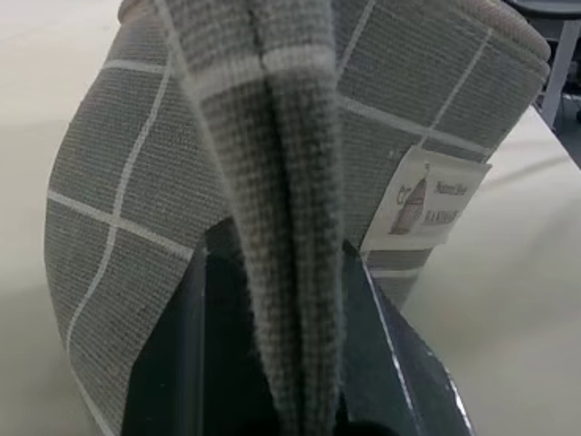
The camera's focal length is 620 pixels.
(1) What's the z-distance of the surface at <95, 151> from the camera?
Solution: Around 11.8 cm.
(2) quick q: the surface at <463, 148> farther from cam than the surface at <196, 57>? Write 1 for yes and 0 for no.
Solution: 1
(3) Say the depth of the surface at <281, 295>.
Solution: Around 6.2 cm.
